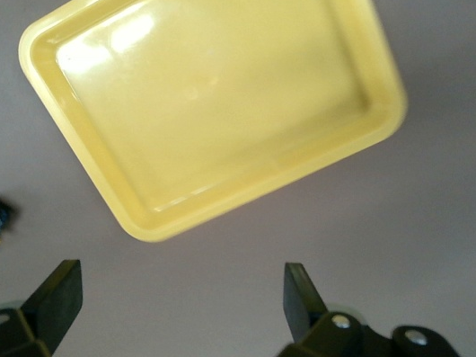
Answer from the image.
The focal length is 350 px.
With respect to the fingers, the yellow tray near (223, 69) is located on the right.
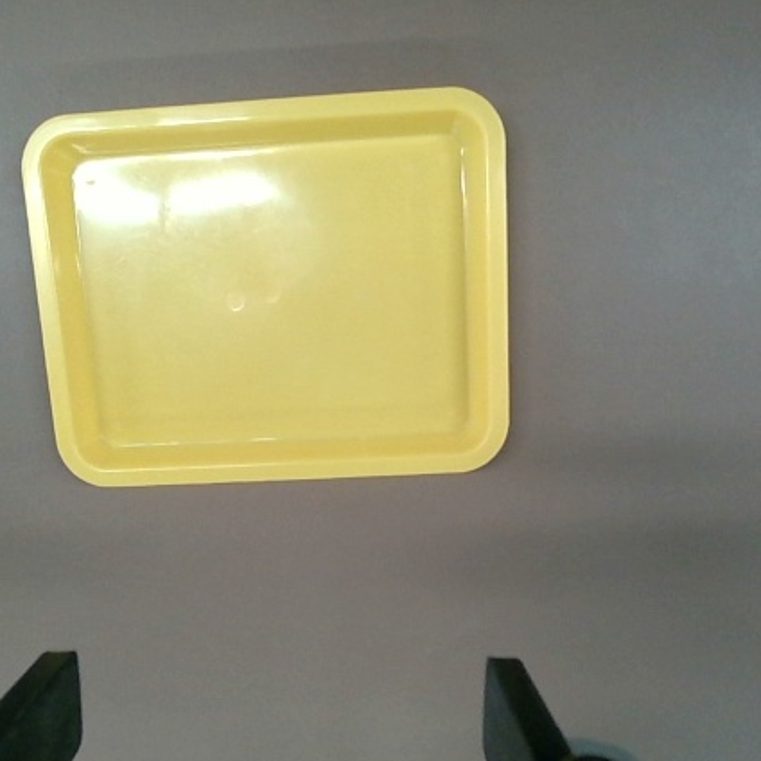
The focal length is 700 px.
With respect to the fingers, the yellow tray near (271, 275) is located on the left.
